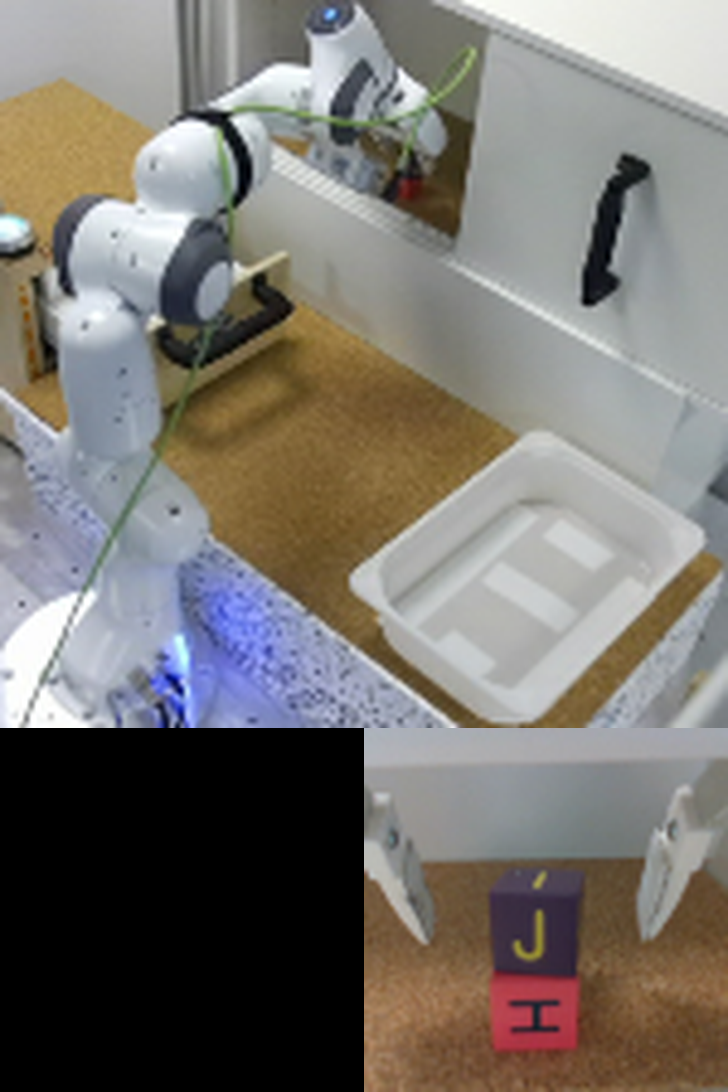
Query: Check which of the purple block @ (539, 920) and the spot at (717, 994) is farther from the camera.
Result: The spot at (717, 994)
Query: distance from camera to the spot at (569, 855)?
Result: About 45.7 cm
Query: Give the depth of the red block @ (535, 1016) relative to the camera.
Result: About 18.4 cm
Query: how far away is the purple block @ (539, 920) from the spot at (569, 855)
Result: About 29.3 cm
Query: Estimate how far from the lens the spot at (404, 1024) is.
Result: About 21.0 cm
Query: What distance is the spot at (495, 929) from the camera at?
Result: About 17.5 cm
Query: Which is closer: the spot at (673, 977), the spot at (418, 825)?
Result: The spot at (673, 977)
